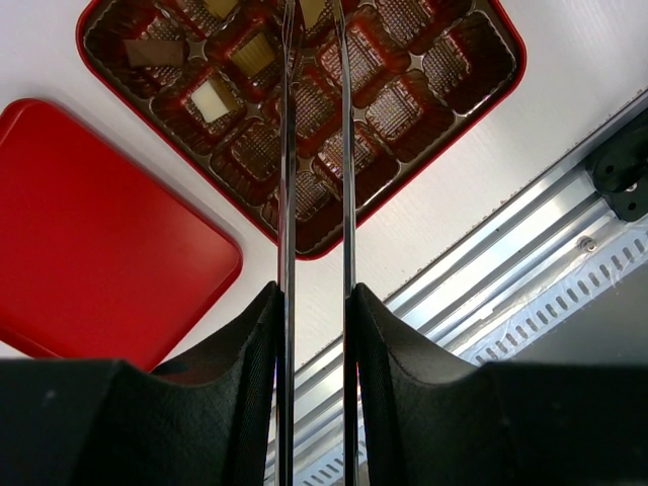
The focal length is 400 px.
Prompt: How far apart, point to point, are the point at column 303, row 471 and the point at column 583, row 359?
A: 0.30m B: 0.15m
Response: A

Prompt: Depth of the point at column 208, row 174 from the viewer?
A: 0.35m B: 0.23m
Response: B

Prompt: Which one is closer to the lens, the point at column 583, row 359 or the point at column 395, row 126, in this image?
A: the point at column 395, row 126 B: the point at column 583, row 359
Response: A

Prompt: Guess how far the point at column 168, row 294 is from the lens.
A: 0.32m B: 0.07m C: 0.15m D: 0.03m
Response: A

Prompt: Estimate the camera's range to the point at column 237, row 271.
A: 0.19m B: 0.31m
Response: B

